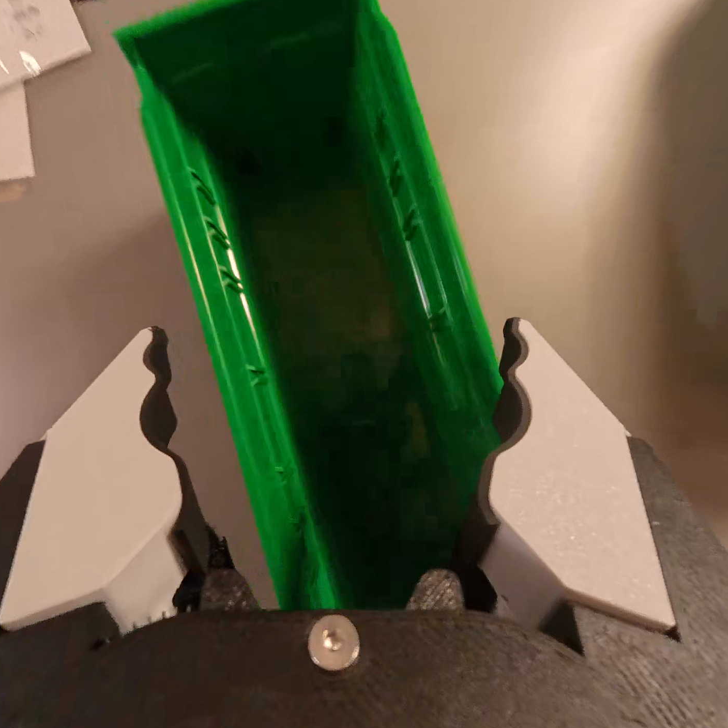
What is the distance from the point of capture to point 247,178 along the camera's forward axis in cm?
24.1

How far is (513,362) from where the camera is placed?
0.118 meters

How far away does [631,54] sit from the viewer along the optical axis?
263 millimetres

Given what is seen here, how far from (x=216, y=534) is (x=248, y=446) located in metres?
0.136

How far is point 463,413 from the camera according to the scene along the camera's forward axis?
0.176 meters

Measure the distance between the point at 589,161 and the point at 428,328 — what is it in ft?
0.541

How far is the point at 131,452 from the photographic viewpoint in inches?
3.09

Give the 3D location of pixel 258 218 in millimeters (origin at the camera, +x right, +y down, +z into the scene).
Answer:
(-63, -85, 239)

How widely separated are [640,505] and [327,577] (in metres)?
0.143

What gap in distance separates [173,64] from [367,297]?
13.6 centimetres

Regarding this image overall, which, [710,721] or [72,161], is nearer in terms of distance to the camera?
[710,721]

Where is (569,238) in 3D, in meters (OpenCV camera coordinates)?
(0.122, -0.076, 0.261)

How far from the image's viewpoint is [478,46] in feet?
0.858

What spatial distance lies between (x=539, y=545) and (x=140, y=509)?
0.065m

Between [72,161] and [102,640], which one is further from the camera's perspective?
[72,161]

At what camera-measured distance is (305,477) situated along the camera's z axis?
0.202 meters

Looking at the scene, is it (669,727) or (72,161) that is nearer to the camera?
(669,727)

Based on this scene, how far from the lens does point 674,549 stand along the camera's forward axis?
6.9cm

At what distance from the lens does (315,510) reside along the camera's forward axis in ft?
0.662

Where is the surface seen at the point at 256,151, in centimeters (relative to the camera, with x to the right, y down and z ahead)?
(-6.1, -11.7, 22.6)

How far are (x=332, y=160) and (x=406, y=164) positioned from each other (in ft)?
0.317
